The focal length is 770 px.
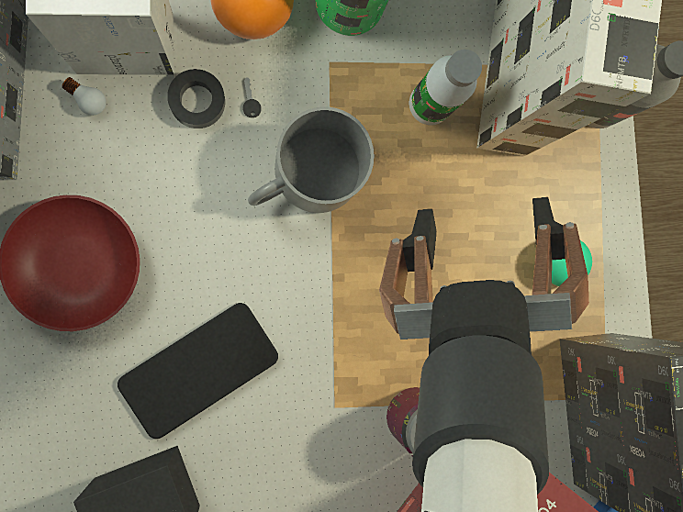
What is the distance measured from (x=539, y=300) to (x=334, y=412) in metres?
0.430

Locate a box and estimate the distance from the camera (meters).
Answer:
(106, 28), 0.648 meters

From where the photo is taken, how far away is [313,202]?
0.714 meters

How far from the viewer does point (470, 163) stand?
2.691 ft

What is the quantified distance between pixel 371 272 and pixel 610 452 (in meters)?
0.289

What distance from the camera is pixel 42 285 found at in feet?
2.507

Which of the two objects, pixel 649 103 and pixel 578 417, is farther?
pixel 578 417

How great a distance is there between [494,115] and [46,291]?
1.561 ft

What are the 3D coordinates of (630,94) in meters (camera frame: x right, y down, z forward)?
(0.212, -0.119, 0.567)

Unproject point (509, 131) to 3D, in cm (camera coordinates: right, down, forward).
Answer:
(15.9, -11.7, 72.9)

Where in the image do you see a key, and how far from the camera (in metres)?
(251, 102), 0.795 metres

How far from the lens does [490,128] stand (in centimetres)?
77.7

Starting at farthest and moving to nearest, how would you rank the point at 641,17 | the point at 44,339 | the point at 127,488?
1. the point at 44,339
2. the point at 127,488
3. the point at 641,17

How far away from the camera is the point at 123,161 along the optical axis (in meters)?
0.783

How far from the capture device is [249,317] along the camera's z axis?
2.565 ft

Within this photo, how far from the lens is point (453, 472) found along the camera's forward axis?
31.2 cm

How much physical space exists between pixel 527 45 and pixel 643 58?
0.152 metres

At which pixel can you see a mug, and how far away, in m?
[319, 161], 0.799 m

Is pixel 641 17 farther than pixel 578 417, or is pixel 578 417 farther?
pixel 578 417

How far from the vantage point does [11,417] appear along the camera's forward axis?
76.1 cm
